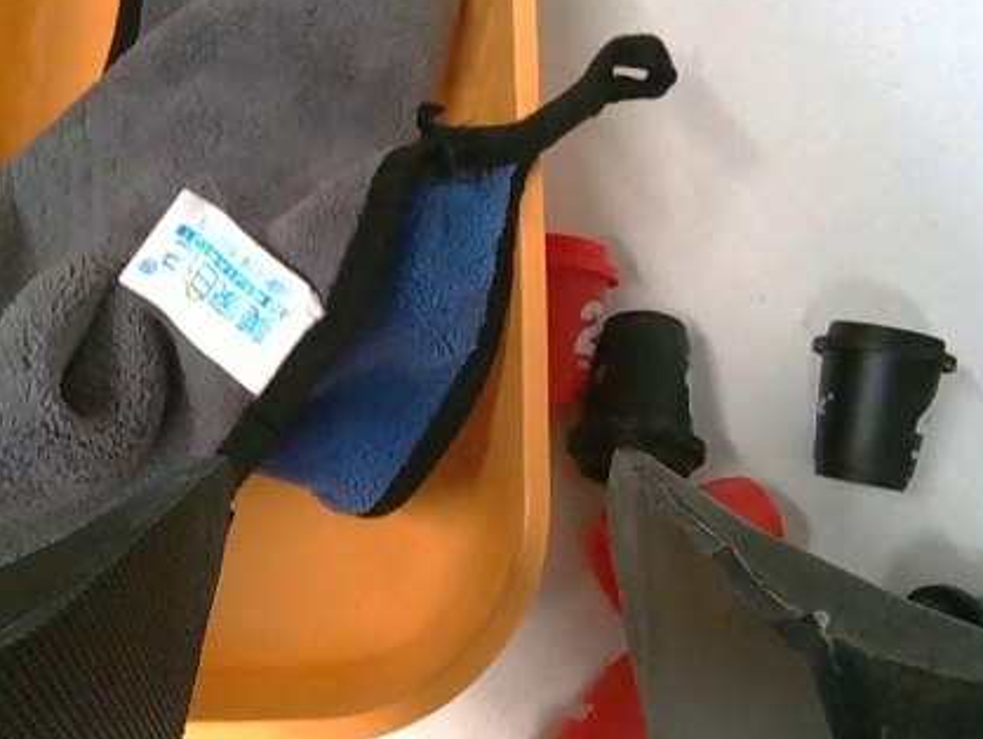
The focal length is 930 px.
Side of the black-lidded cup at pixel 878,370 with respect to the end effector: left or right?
Relative to the gripper, the black-lidded cup at pixel 878,370 is on the right.
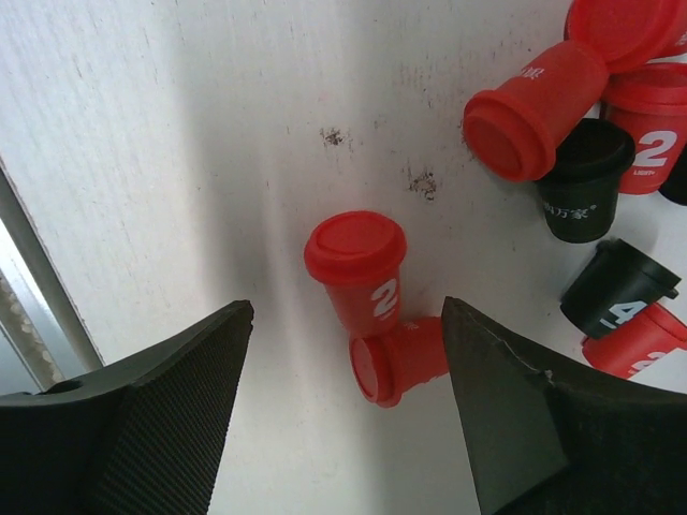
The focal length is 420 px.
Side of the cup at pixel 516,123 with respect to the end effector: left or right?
Relative to the gripper, the cup at pixel 516,123 is on the right.
